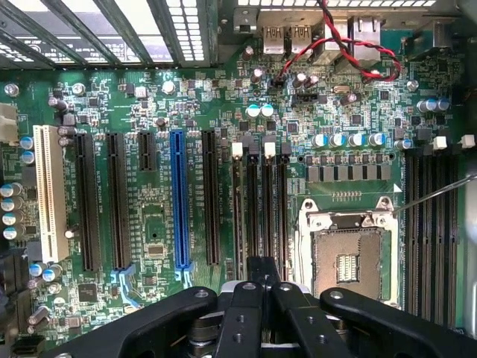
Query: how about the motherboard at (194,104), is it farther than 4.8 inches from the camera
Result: yes
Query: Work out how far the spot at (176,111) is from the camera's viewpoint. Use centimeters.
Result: 19.7
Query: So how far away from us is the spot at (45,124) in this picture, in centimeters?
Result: 19.1
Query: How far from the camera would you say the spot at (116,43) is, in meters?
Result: 0.157
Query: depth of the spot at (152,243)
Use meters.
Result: 0.201
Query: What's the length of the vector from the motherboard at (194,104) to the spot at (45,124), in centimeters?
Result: 9.9
